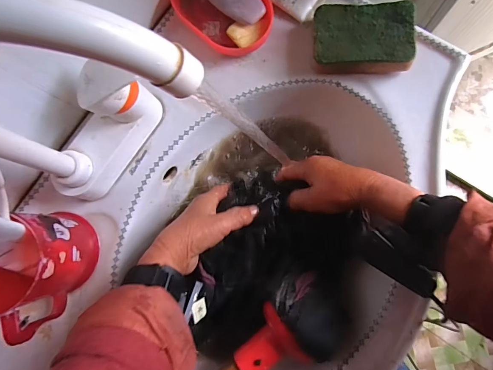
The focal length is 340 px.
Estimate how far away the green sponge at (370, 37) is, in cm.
37.1
